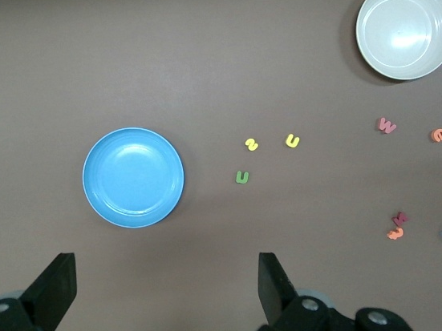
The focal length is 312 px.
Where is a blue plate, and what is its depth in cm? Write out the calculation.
Location: (133, 177)
Edge pixels: (83, 177), (184, 177)
Span in the image = 184 - 83 = 101 px
True span ≈ 19.9 cm
Depth = focal length * true span / span in the image = 312 * 19.9 / 101 = 61.5 cm
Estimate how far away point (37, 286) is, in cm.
11.8
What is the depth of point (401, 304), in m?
0.651
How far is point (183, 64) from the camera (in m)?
0.623
